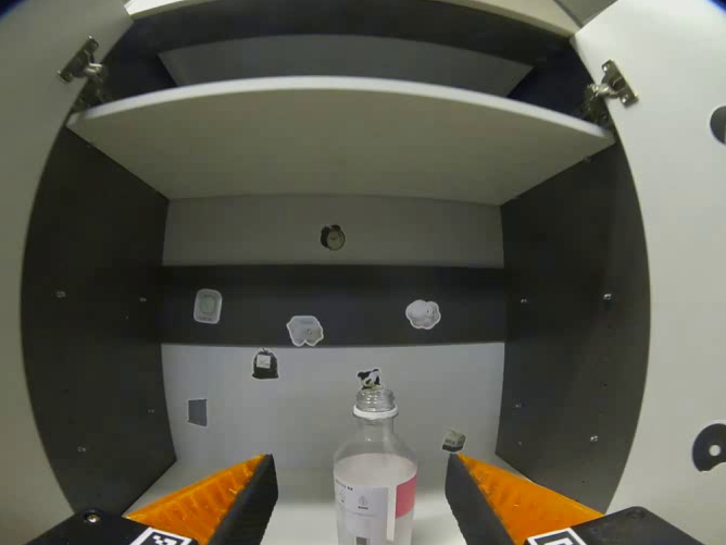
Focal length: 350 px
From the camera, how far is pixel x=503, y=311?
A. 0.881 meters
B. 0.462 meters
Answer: B. 0.462 meters
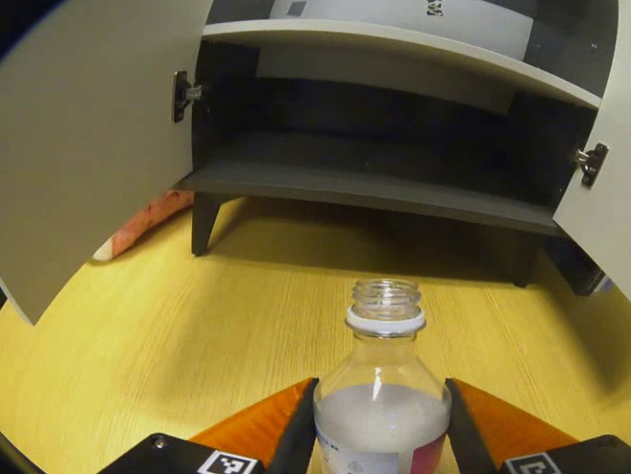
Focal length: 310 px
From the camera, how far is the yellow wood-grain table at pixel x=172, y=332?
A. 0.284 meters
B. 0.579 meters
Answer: A. 0.284 meters
